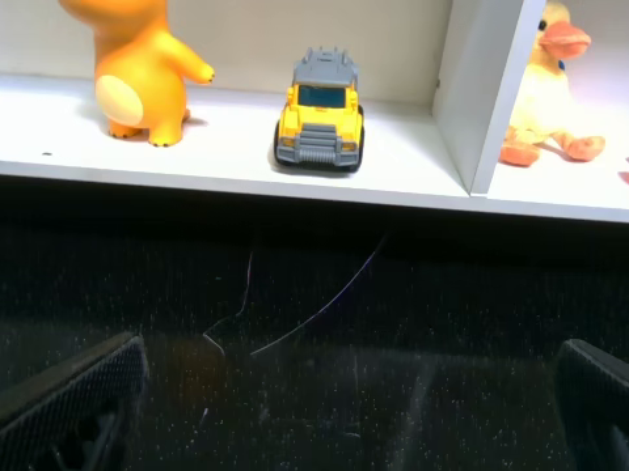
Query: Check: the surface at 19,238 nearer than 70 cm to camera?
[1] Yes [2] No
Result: 1
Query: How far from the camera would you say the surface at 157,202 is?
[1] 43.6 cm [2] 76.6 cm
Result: 1
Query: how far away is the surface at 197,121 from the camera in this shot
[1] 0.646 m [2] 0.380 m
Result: 2
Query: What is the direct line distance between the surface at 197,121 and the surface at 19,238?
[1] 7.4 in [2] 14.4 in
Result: 1
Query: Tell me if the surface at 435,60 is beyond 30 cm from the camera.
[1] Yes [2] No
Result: 1
